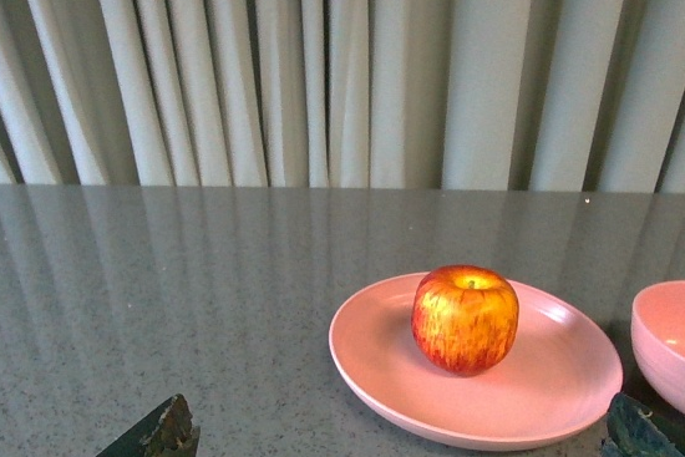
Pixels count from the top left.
Query: If the gripper moved sideways into the apple, which side of the gripper, left or right, would trail behind the contact, as the camera sees it?
Result: Left
Query: Which border of the image, right or left, is nearer to the apple?
Result: Right
Query: If the camera turned away from the shallow pink plate seen at x=554, y=384 by mistake, from which edge of the view would the shallow pink plate seen at x=554, y=384 leave, left or right?
Result: Right
Query: Relative to the shallow pink plate seen at x=554, y=384, is steering to the right a move away from or toward it?
Result: Toward
